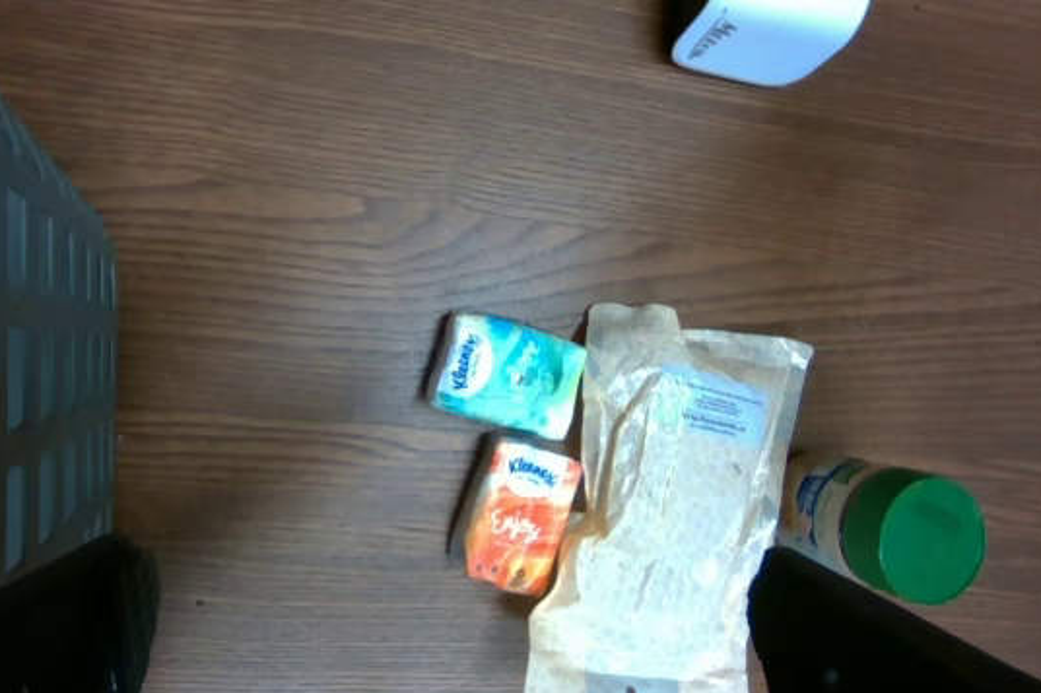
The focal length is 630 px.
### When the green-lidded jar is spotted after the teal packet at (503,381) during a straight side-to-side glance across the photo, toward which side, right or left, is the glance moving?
right

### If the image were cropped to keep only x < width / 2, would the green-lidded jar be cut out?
yes

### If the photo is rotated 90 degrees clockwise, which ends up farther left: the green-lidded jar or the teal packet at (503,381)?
the green-lidded jar

